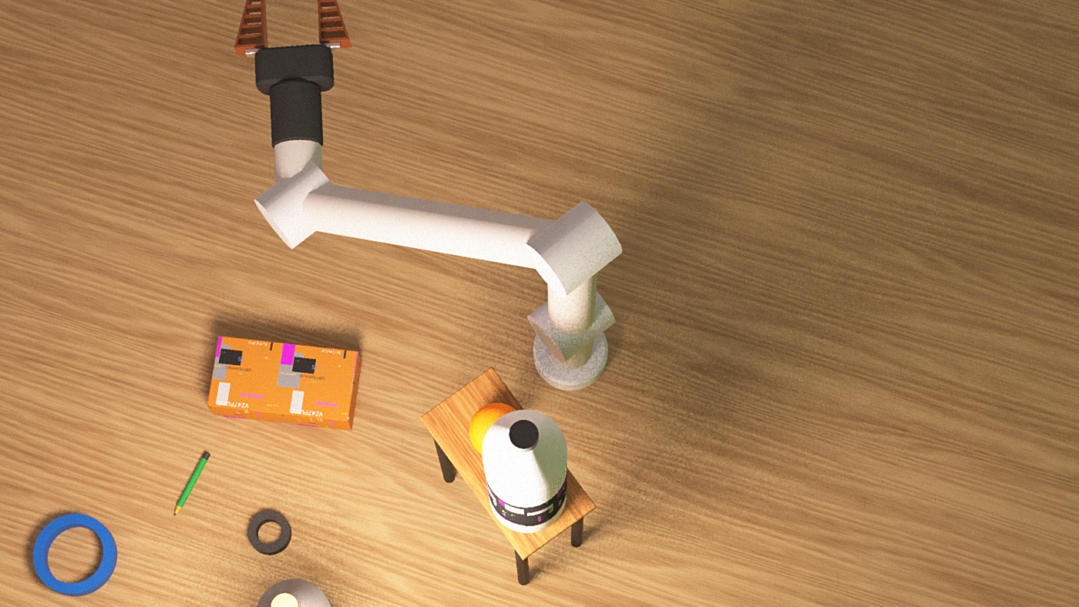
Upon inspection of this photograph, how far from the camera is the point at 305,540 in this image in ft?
8.771

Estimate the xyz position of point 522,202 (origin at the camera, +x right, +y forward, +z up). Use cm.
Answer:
(-2.2, 279.9, 13.5)

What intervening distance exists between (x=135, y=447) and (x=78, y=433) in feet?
0.254

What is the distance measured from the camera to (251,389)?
267.3 cm

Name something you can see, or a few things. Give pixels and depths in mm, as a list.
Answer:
- bottle (526, 470): 2129 mm

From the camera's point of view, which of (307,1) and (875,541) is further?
(307,1)

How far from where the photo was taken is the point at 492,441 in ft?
7.057

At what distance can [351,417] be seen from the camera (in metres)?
2.689

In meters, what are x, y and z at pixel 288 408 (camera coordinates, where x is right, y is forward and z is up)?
(-0.319, 2.665, -0.134)

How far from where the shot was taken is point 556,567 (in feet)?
8.731

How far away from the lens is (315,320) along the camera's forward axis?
2755 mm

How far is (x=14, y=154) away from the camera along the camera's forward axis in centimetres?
282.4

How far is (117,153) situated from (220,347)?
333 millimetres

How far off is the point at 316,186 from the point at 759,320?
0.648 meters

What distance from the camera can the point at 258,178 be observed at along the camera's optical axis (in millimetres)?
2812

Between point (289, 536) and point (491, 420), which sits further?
point (289, 536)

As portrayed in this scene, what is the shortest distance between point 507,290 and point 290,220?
1.369 ft

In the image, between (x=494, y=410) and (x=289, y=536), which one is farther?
(x=289, y=536)
